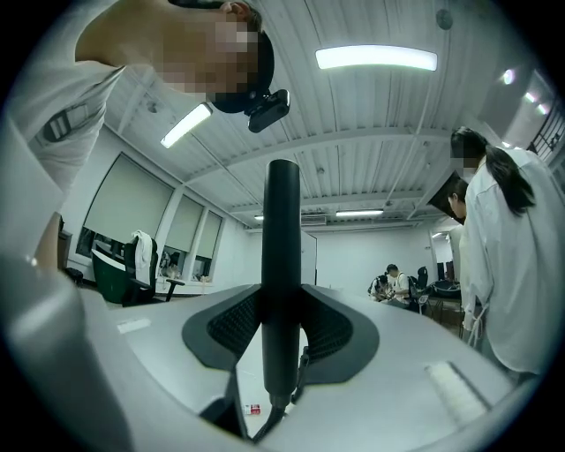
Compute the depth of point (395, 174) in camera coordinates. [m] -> 2.10 m
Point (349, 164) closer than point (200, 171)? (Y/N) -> Y
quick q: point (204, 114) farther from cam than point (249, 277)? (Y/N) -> N
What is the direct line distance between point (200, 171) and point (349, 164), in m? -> 3.07 m
